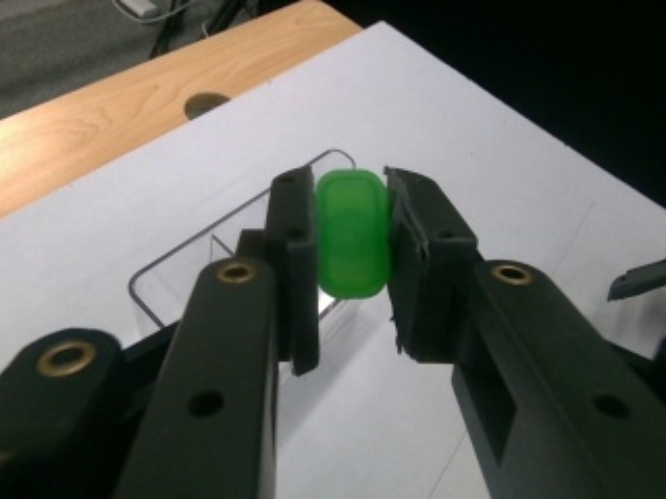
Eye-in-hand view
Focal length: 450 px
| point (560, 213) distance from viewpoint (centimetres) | 41.4 |
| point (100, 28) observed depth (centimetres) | 142.4 |
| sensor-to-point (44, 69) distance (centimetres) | 125.6 |
